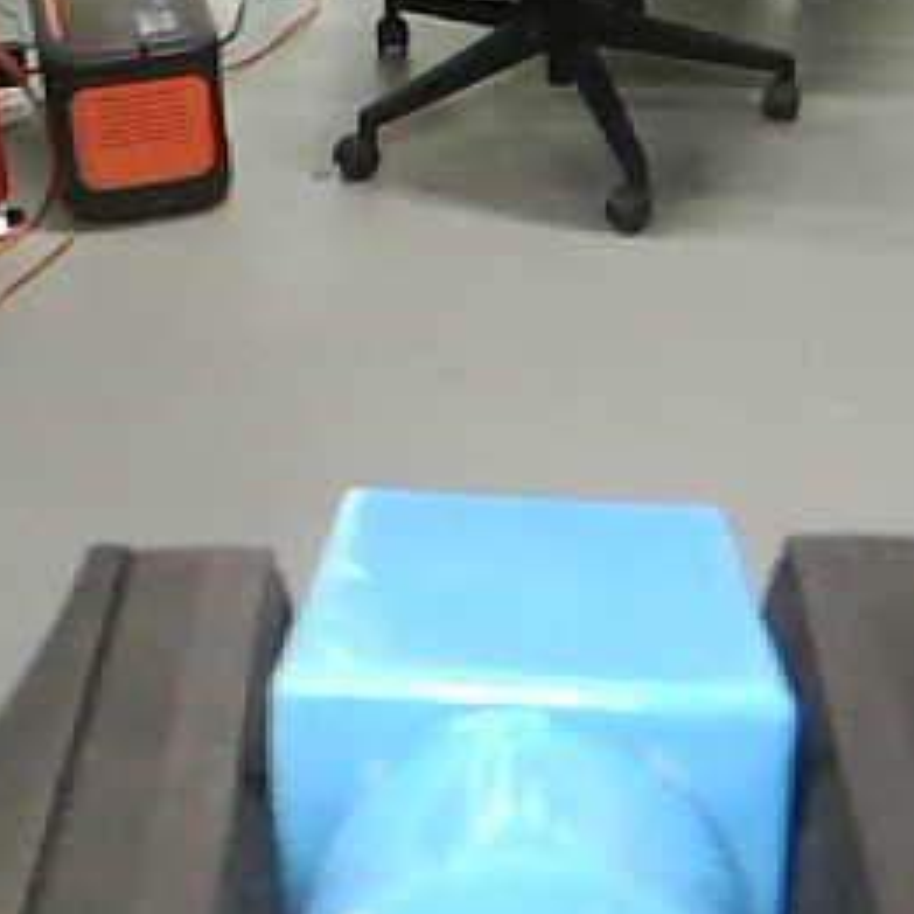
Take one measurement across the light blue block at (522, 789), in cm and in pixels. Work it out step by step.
Real span ≈ 2.9 cm
Edge pixels: (275, 778), (792, 802)
Span in the image = √((792 - 275)² + (802 - 778)²) = 518 px
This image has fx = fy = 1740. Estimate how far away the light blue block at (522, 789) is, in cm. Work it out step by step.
Depth = focal length · real span / span in the image = 1740 · 2.9 / 518 = 9.7 cm
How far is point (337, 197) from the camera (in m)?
2.277
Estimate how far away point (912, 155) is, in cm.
236.8
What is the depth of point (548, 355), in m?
1.982
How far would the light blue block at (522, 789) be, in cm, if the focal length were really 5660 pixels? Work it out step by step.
Depth = focal length · real span / span in the image = 5660 · 2.9 / 518 = 31.7 cm
